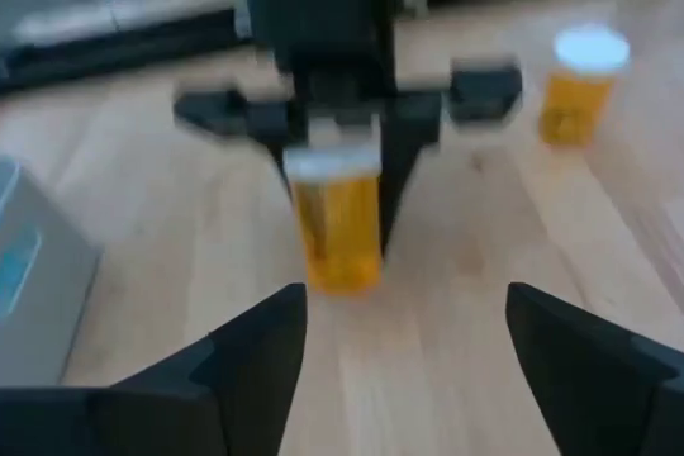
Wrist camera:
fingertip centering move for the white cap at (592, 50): 12.7 cm right, 7.6 cm up
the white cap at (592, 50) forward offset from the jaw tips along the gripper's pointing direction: 18.2 cm
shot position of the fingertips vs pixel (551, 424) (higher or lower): higher
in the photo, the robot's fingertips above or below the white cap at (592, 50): below
